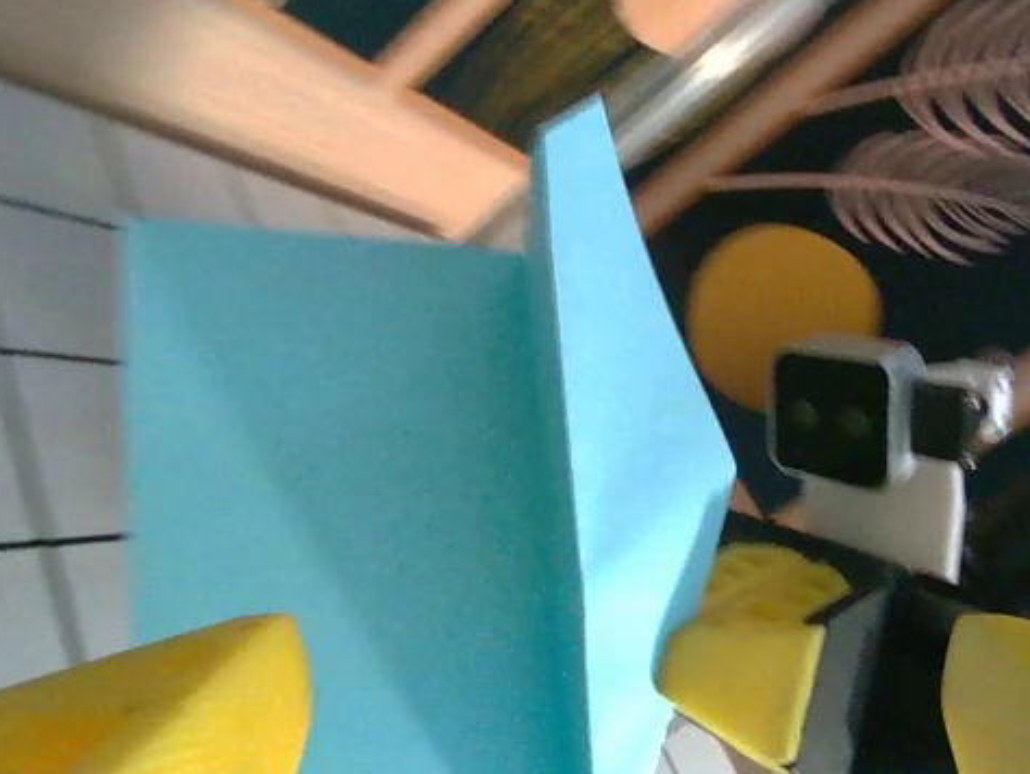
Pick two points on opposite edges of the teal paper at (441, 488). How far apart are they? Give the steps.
Real size ~ 13.4 cm
Opposite edges: (133, 501), (730, 477)
Size in pixels = sqrt((730 - 133)**2 + (501 - 477)**2) = 597 px
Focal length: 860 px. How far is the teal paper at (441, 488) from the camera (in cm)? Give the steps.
Distance from the camera = focal length * real size / size in pixels = 860 * 13.4 / 597 = 19.3 cm
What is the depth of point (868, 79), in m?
0.815
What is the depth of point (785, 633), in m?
0.202
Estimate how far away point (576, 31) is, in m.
0.768
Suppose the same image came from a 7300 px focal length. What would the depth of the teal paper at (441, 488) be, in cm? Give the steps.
Distance from the camera = focal length * real size / size in pixels = 7300 * 13.4 / 597 = 163.9 cm
